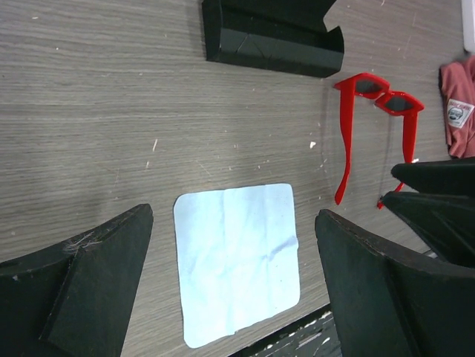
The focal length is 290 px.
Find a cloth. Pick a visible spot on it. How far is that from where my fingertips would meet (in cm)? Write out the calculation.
Where the fingertips would meet: at (232, 213), depth ≈ 14.9 cm
Cloth: at (238, 243), depth ≈ 27.9 cm
Ahead = object depth - fingertip depth = 27.9 - 14.9 = 13.0 cm
Right of the fingertips ≈ 0.4 cm
Down from the fingertips ≈ 4.4 cm
Total distance = √(ahead² + right² + down²) = √(13.0² + 0.4² + 4.4²) = 13.7 cm
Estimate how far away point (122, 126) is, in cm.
22.4
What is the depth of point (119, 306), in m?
0.11
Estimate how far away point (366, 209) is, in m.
0.39
